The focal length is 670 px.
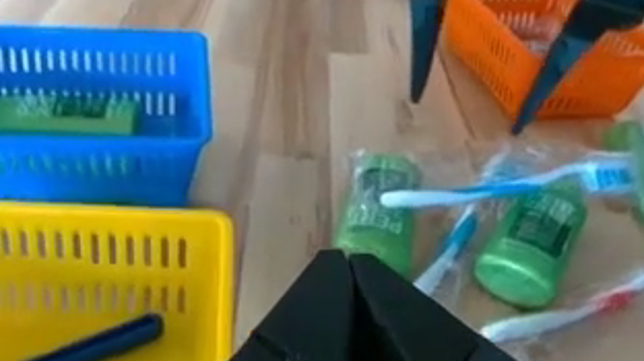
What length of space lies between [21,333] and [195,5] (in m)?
0.368

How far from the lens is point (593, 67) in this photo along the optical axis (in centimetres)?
46.9

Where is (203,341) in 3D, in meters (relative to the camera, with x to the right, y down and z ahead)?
(-0.051, 0.069, 0.285)

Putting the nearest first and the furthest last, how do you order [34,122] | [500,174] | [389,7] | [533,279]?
[533,279] → [34,122] → [500,174] → [389,7]

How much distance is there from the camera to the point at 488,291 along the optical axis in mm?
341

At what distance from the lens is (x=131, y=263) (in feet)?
0.911

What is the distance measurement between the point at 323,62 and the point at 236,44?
0.233 ft

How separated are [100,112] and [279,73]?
158 millimetres

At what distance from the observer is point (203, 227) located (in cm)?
27.0

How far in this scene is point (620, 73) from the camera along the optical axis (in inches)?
18.84

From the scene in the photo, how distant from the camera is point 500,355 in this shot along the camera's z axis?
7.1 centimetres

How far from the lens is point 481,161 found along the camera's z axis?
0.437 meters

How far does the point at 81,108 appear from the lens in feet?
1.240

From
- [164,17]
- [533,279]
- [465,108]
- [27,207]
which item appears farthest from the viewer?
[164,17]

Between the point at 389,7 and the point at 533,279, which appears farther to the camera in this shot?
the point at 389,7

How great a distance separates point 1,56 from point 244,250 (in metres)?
0.187

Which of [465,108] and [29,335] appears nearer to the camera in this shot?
[29,335]

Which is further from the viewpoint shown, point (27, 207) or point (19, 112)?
point (19, 112)

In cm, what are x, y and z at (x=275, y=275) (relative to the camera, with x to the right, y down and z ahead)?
(-2.3, 4.7, 33.3)

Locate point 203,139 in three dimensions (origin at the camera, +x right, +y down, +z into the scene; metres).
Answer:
(-0.057, -0.020, 0.315)

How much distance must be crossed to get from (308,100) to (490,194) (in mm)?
163

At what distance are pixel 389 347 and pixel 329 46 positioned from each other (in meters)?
0.487

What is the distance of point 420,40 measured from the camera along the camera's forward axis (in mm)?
357
